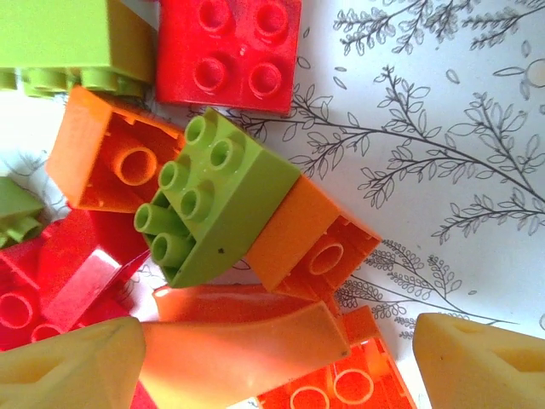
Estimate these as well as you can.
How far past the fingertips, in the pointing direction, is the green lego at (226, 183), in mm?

About 14 millimeters, forward only.

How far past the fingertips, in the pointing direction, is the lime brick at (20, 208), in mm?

About 39 millimeters, forward only.

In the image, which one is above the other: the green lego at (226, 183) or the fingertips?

The green lego at (226, 183) appears above the fingertips in the image.

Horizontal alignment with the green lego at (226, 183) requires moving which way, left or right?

Left, no doubt.

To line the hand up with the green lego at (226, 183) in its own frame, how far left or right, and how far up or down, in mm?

You'd move 14 millimeters left and 39 millimeters up.

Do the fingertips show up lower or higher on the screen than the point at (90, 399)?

In the image, the fingertips appear higher than the point at (90, 399).

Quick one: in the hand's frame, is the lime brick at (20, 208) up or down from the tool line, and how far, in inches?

You'd move 0.8 inches up.

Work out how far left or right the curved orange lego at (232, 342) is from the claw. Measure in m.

0.014 meters left, roughly.

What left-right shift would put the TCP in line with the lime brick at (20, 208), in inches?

From here, 3.7 inches left.

